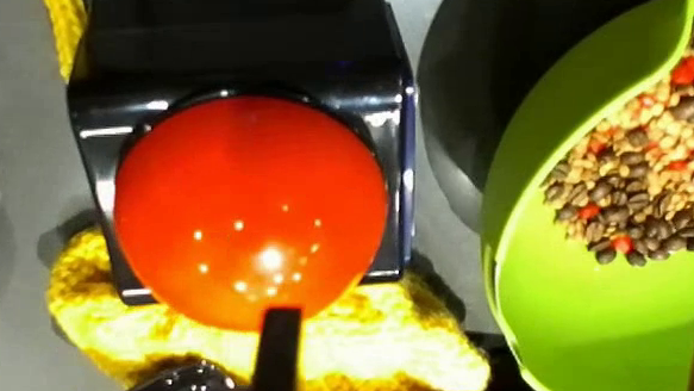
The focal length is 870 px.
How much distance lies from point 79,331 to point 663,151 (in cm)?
26.6

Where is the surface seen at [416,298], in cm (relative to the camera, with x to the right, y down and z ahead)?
(3.1, 4.6, 38.7)

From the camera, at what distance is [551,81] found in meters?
0.320

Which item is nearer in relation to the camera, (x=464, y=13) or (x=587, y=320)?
(x=464, y=13)

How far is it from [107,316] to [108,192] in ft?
0.318

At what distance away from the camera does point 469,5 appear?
347 mm

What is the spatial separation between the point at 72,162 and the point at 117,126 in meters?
0.107

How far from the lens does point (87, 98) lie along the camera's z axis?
0.888 feet

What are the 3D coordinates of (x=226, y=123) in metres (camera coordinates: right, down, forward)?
(-0.036, -0.021, 0.262)

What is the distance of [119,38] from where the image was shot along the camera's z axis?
296 mm

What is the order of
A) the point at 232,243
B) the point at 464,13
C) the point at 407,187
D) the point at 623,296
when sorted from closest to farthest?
the point at 232,243
the point at 407,187
the point at 464,13
the point at 623,296

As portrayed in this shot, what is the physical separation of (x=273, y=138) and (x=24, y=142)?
15.0 cm

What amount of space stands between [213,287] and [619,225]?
0.705 ft

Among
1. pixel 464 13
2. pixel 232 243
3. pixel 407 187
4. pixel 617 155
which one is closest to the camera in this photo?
pixel 232 243

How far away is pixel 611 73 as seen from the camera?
0.288 m

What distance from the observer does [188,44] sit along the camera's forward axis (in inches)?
11.47

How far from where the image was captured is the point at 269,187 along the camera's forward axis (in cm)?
25.9

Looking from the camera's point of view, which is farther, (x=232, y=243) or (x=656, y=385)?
(x=656, y=385)

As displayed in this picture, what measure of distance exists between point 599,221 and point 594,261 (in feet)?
0.072

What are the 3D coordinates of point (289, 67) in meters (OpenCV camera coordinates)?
(-0.018, -0.040, 0.277)

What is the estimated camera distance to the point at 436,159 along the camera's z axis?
15.30 inches

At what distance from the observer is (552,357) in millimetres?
378

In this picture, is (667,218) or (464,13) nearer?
(464,13)
